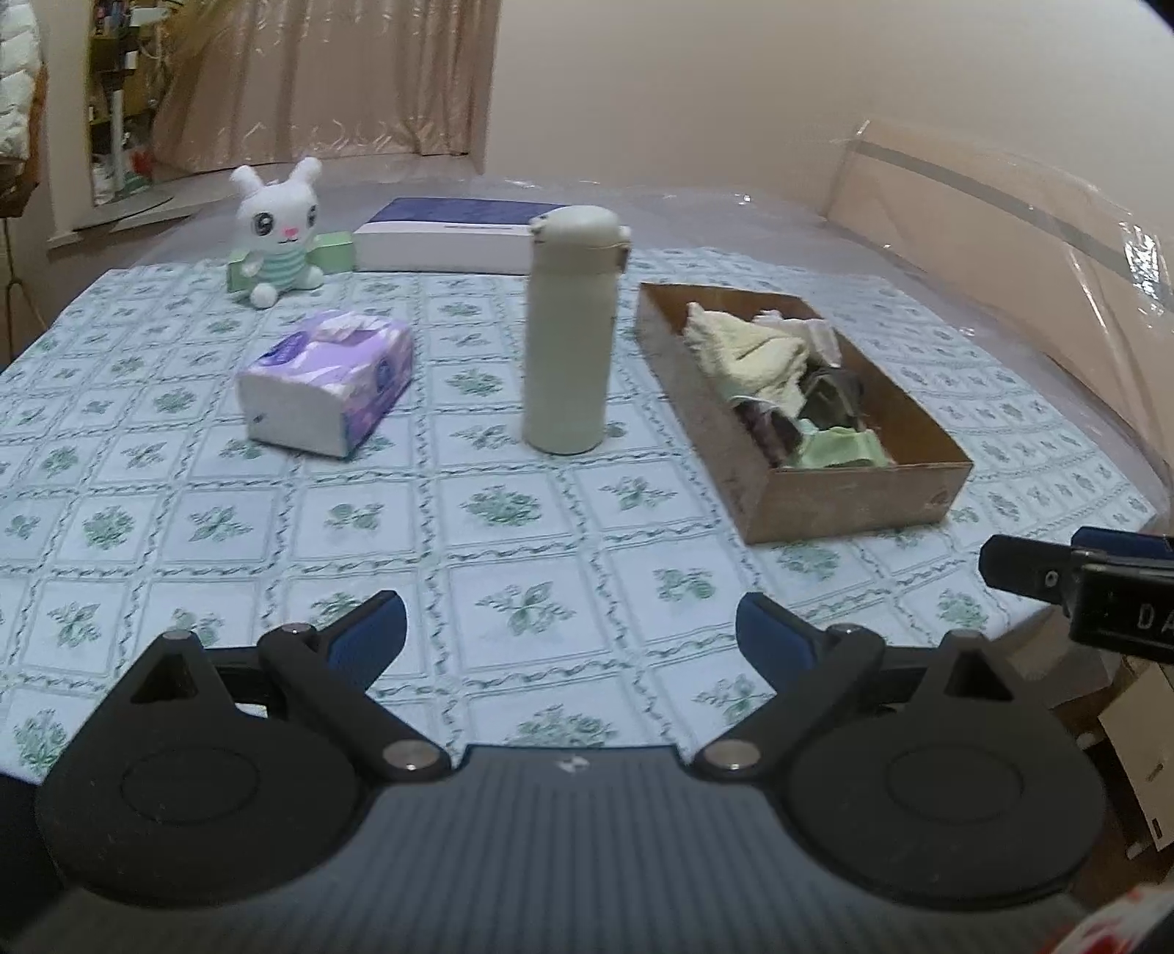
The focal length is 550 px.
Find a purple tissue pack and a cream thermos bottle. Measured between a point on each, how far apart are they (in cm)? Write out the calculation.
Purple tissue pack: at (323, 385), depth ≈ 35.7 cm
Cream thermos bottle: at (580, 243), depth ≈ 33.9 cm
Offset across the image ≈ 20.2 cm
Depth offset = 35.7 - 33.9 = 1.8 cm
Straight-line distance = √(offset across the image² + depth offset²) = √(20.2² + 1.8²) = 20.3 cm
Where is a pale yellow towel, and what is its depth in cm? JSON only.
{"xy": [748, 359], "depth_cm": 48.7}
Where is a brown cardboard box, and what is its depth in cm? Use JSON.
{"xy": [772, 505], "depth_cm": 34.9}
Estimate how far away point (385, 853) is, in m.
0.041
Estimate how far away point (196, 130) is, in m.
1.527
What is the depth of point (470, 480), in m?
0.391
